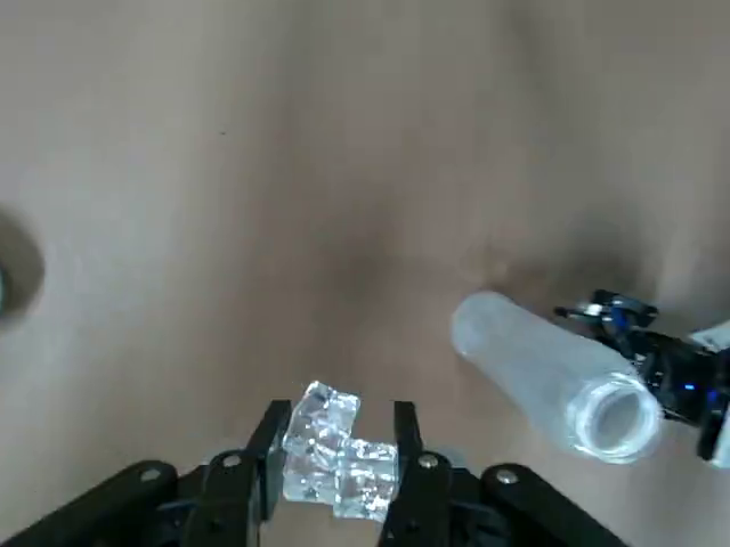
What is the Euclidean distance between the ice cube located at column 332, row 452 and the surface at column 658, row 359?
Answer: 416 millimetres.
What is the Euclidean distance between the surface at column 682, row 90 and the surface at column 682, row 235?
Answer: 172 millimetres.
What is the Euclidean distance between the surface at column 496, row 113 and the surface at column 187, row 347?
Answer: 427 millimetres.
What is the Euclidean distance between the surface at column 30, row 364 and the surface at column 116, row 499?
Answer: 479 millimetres.
From the camera's point of view, is the ice cube located at column 332, row 452 more than 80 millimetres away?
Answer: Yes.
Find the depth of the surface at column 682, row 235.
Answer: 550 millimetres.
please estimate depth for the surface at column 187, row 347
Answer: 484 millimetres.
